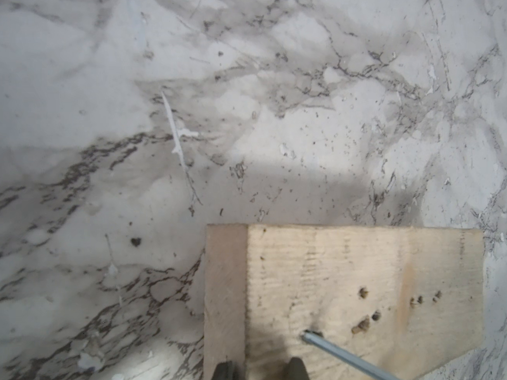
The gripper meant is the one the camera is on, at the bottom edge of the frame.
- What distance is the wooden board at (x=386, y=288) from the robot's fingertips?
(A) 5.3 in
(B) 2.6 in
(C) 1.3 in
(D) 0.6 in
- B
